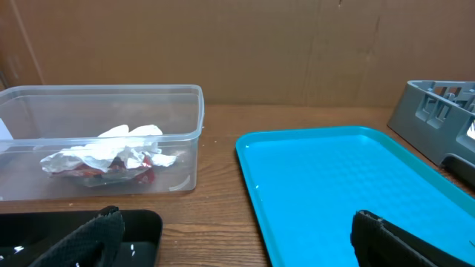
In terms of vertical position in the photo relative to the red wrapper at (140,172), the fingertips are further down.
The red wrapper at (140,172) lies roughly 24.7 centimeters from the fingertips.
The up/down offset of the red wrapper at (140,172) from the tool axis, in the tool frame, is 10.7 centimeters down.
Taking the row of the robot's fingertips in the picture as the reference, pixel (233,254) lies below it.
